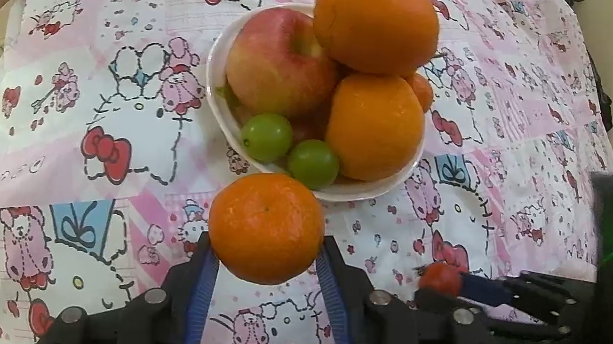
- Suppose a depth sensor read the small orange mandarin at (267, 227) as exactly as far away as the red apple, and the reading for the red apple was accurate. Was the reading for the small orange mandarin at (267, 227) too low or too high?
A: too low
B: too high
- B: too high
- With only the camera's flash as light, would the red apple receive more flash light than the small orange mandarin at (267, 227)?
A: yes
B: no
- B: no
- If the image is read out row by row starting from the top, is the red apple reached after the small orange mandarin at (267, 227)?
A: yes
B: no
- B: no
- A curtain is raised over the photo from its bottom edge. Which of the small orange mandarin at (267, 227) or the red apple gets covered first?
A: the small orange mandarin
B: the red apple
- A: the small orange mandarin
